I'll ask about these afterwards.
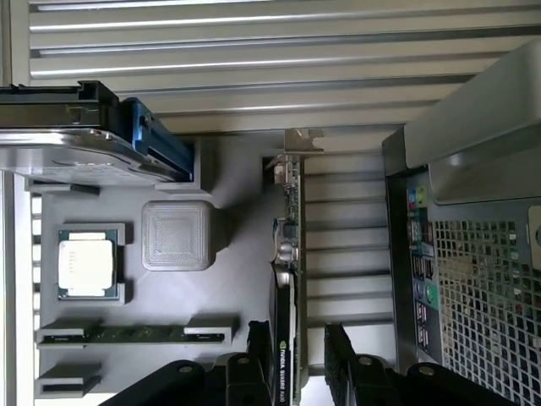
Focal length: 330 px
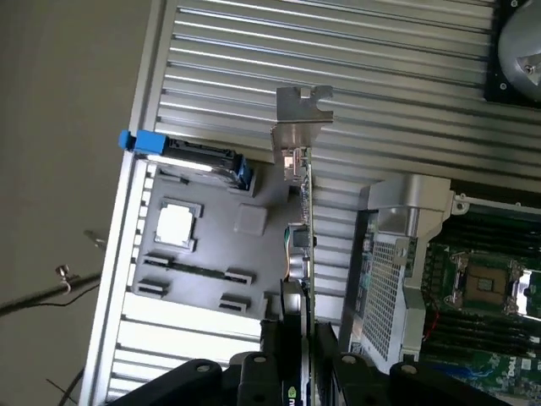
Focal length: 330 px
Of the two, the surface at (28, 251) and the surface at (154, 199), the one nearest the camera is the surface at (154, 199).
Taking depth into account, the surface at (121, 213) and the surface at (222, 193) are 0.146m apart.
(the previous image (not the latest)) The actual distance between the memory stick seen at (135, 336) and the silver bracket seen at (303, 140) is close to 0.198m.
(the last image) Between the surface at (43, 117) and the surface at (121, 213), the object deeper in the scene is the surface at (43, 117).
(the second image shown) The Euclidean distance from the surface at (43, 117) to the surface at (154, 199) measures 1.232m.
